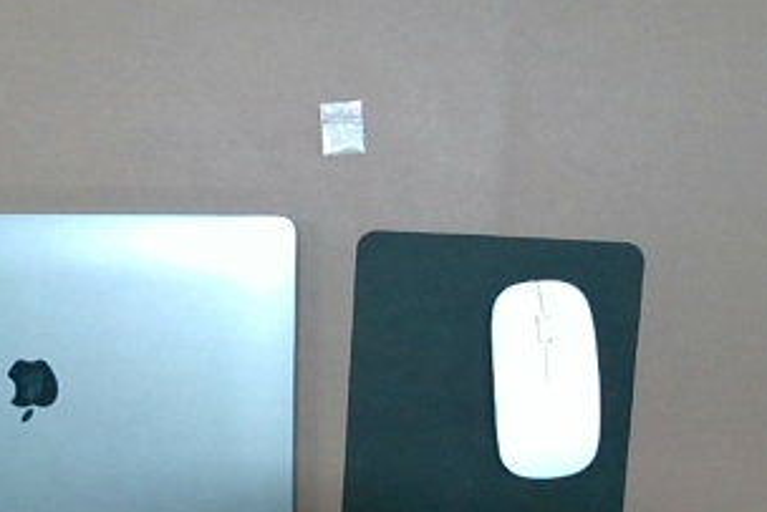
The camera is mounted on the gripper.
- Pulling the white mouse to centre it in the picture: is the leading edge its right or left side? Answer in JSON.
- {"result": "left"}
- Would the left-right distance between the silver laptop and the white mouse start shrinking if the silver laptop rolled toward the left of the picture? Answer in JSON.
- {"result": "no"}
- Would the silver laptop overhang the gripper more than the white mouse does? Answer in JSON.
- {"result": "yes"}
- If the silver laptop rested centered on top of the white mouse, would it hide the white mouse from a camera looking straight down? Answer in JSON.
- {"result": "yes"}
